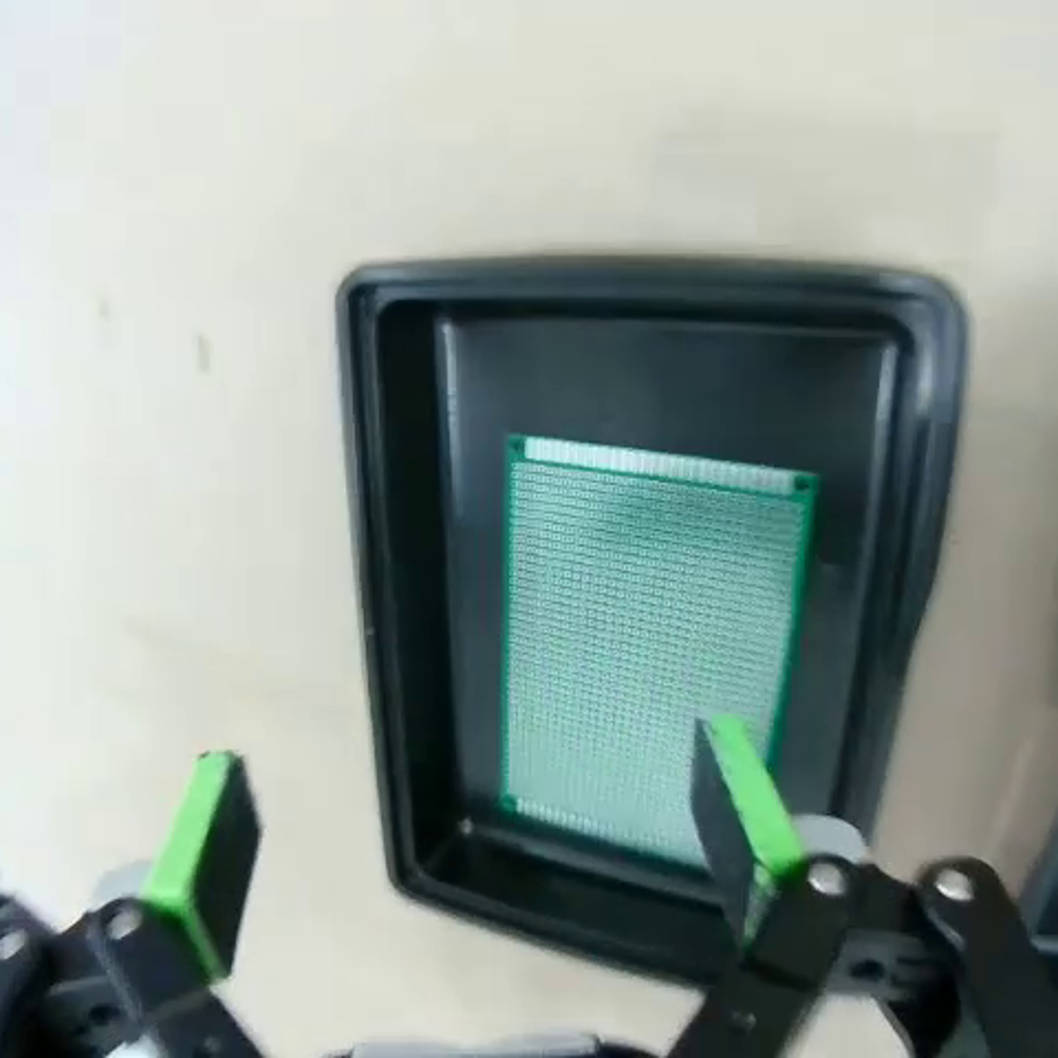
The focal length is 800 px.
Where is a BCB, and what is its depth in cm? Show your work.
Position in the image: (655, 631)
Edges: (504, 636), (788, 673)
Apparent span = √((788 - 504)² + (673 - 636)²) = 286 px
True span ≈ 7.9 cm
Depth = focal length · true span / apparent span = 800 · 7.9 / 286 = 22.1 cm
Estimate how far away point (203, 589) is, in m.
0.28
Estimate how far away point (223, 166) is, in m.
0.22
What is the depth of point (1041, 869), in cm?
14.7
